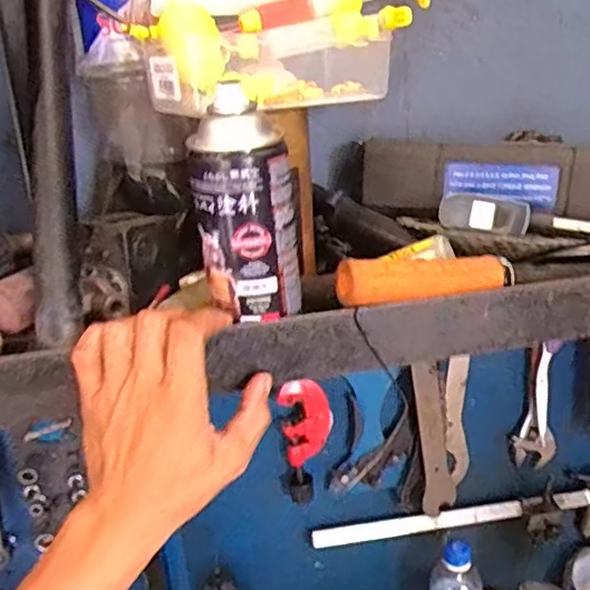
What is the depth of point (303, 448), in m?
0.693
